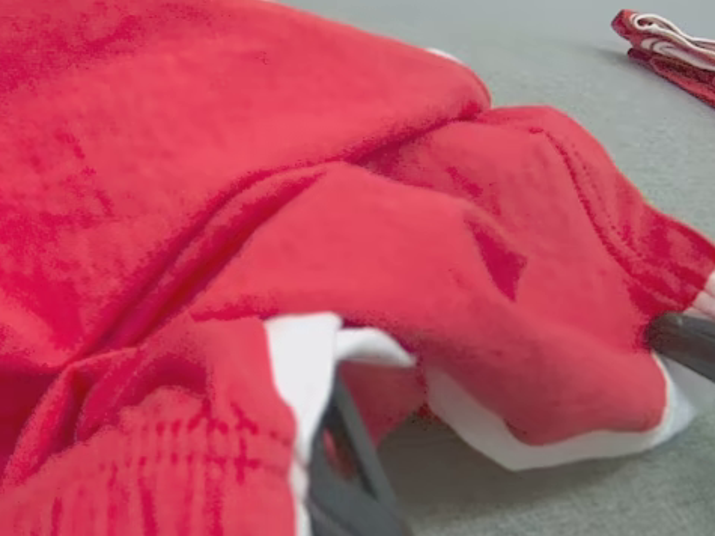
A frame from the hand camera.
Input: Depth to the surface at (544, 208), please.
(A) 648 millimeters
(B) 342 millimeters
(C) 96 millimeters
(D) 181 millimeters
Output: (D)
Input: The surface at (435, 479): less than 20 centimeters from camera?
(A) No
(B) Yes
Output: (B)
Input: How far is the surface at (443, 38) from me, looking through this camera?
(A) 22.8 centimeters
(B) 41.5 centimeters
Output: (B)
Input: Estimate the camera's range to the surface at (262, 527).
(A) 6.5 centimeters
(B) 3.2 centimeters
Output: (A)
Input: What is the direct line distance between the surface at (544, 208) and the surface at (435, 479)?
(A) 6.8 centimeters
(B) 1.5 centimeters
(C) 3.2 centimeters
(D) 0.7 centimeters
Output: (A)
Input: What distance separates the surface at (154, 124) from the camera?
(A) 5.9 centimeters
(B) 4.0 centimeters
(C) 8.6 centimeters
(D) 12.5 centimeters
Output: (D)
